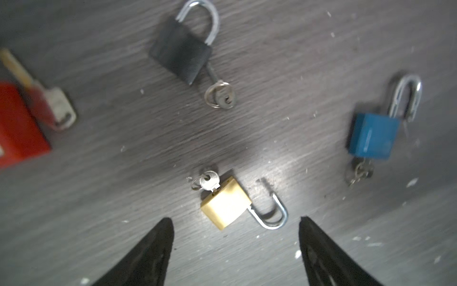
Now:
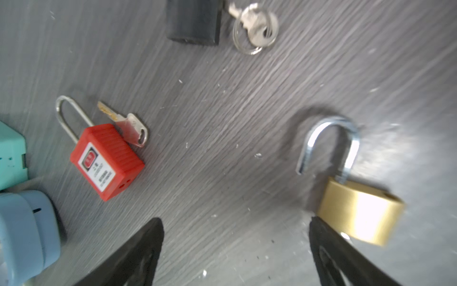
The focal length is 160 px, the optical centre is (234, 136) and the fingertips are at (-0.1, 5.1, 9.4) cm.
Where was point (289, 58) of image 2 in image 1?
[234, 123]
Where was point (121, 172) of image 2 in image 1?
[15, 154]
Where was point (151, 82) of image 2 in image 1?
[105, 74]
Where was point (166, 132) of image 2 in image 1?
[102, 127]
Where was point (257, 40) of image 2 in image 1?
[220, 102]
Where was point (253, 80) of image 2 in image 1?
[206, 123]
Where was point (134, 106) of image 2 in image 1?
[68, 83]
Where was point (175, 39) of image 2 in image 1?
[153, 56]
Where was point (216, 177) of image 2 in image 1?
[142, 186]
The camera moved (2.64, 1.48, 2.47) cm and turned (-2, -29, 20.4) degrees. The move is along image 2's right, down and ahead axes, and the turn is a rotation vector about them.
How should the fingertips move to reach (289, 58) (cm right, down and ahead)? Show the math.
Same point in image 1: (234, 123)
Lens distortion: small, but non-square pixels can throw off triangulation
Depth by eye: about 8.8 cm
Right of the camera: about 3.0 cm
Down from the camera: about -4.0 cm
From the fingertips = (right, down, depth) - fingertips = (3.0, -4.0, 8.8) - (-0.1, 5.1, 9.4) = (3.1, -9.1, -0.6) cm
Between the fingers? no
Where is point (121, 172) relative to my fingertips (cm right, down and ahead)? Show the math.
Same point in image 1: (15, 154)
Lens distortion: small
With the camera's turn undone = (15, 154) rotated by (2, 29, -20.4) degrees = (170, 181)
Shift in x = 170 - 121 = 49 px
Pixels from centre = 170 - 234 = -64 px
Depth = (focal length * move right - pixels from centre * move ahead) / shift = (160 * 2.64 - (-64) * 2.47) / 49 = (422.4 - (-158.08)) / 49 = 580.48 / 49 = 11.8 cm
Right of the camera: about -8.4 cm
Down from the camera: about 2.5 cm
From the fingertips = (right, down, depth) - fingertips = (-8.4, 2.5, 11.8) - (-0.1, 5.1, 9.4) = (-8.3, -2.6, 2.4) cm
Between the fingers? no
